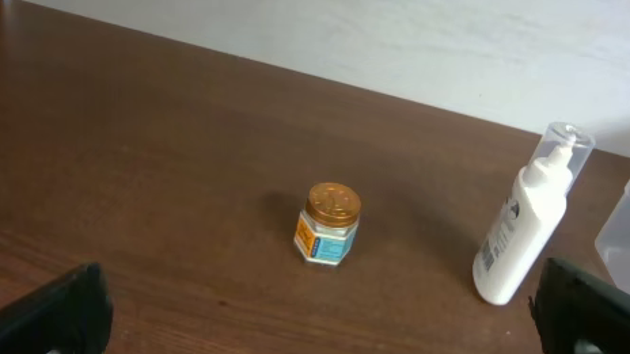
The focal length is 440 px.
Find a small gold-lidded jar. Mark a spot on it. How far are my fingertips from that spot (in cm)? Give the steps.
Where the fingertips would meet: pixel (323, 284), depth ~ 9.5 cm
Small gold-lidded jar: pixel (327, 224), depth ~ 30.2 cm
Forward = object depth - fingertip depth = 30.2 - 9.5 = 20.7 cm
Right of the fingertips ~ 0.1 cm
Down from the fingertips ~ 3.2 cm
Distance = sqrt(forward**2 + right**2 + down**2) = sqrt(20.7**2 + 0.1**2 + 3.2**2) = 20.9 cm
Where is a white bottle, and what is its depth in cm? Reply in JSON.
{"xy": [532, 210], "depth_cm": 28.1}
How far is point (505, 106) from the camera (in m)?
0.612
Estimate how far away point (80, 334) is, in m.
0.084
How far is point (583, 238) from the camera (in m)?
0.421
